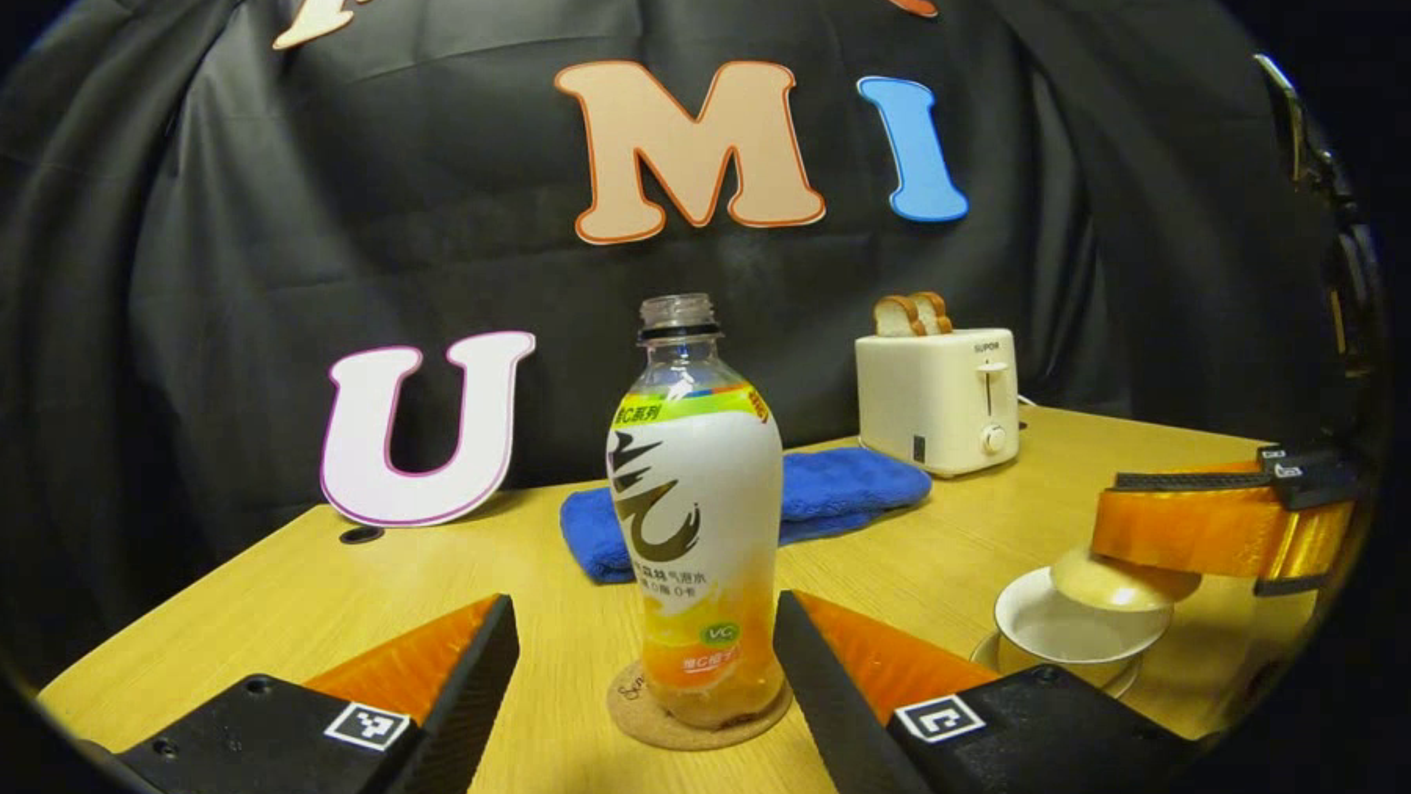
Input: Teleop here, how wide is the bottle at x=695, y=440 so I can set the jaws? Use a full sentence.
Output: The bottle at x=695, y=440 has a width of 54mm.
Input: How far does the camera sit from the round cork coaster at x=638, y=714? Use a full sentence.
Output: Seen from the camera, the round cork coaster at x=638, y=714 lies at a depth of 187mm.
